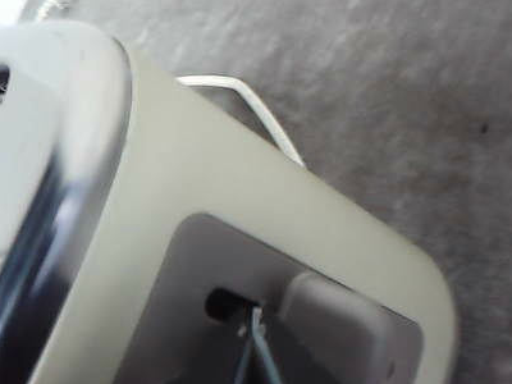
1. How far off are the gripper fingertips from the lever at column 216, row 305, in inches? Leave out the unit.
0.6
